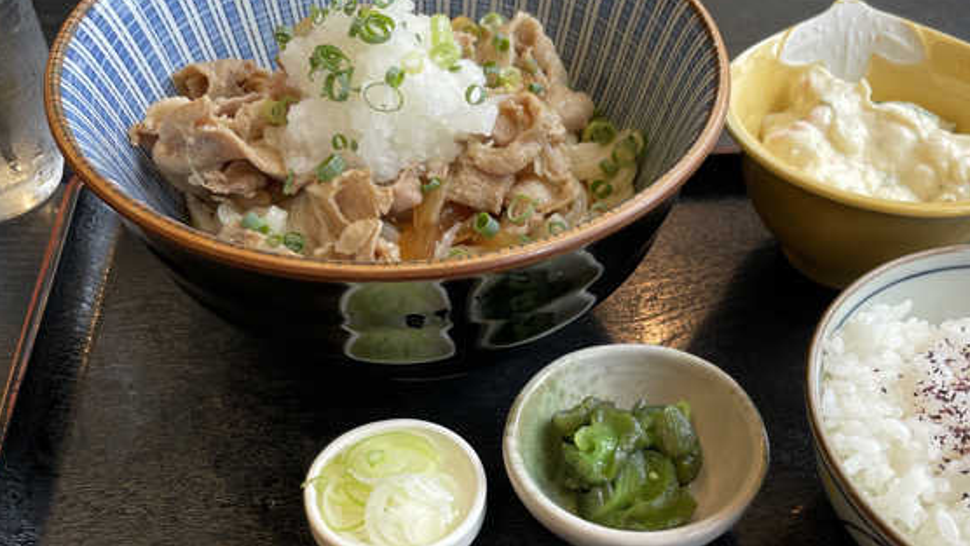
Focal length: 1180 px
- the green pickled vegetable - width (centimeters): 4.6
